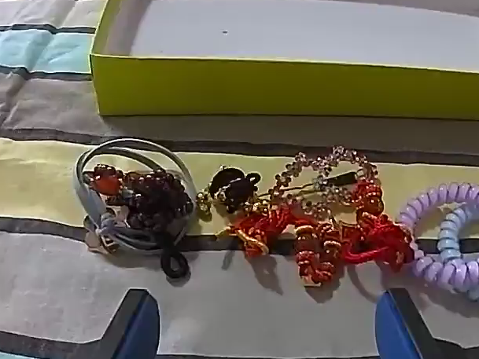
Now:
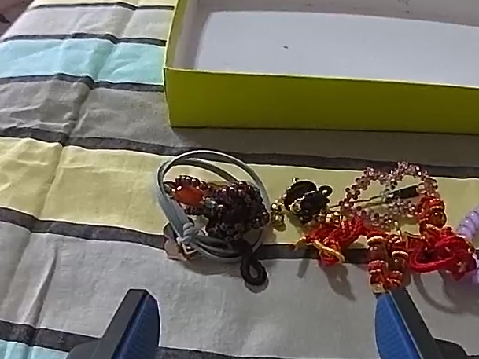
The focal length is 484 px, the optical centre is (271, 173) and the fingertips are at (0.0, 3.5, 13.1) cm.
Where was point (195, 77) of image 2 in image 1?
[125, 63]
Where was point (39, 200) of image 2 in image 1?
out of view
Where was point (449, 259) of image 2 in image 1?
[385, 249]
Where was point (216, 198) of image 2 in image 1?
[134, 187]
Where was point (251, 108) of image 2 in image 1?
[184, 95]
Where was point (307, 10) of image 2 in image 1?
out of view
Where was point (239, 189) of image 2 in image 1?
[157, 178]
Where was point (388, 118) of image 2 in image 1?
[331, 102]
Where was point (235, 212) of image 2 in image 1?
[153, 202]
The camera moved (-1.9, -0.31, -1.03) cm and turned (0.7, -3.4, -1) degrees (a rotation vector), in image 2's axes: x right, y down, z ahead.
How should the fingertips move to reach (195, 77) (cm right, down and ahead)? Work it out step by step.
Match in image 1: (125, 63)
Lens distortion: too large to triangulate
Depth ≈ 22.2 cm
Right of the camera = (x − centre x) × depth / focal length = (195 − 271) × 22.2 / 484 = -3.5 cm
Down from the camera = (y − centre y) × depth / focal length = (77 − 173) × 22.2 / 484 = -4.4 cm
From the fingertips = (right, down, depth) − fingertips = (-3.5, -4.4, 22.2) − (0.0, 3.5, 13.1) = (-3.5, -7.9, 9.1) cm
Would the fingertips close on that exact spot? no
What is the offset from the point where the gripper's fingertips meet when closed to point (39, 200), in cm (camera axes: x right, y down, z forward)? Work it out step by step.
Match in image 1: out of view, so can't triangulate
Depth ≈ 20.1 cm
Right of the camera ≈ -10.5 cm
Down from the camera ≈ 1.2 cm
From the fingertips = (right, down, depth) − fingertips = (-10.5, 1.2, 20.1) − (0.0, 3.5, 13.1) = (-10.5, -2.3, 7.0) cm
Would the fingertips close on that exact spot? no
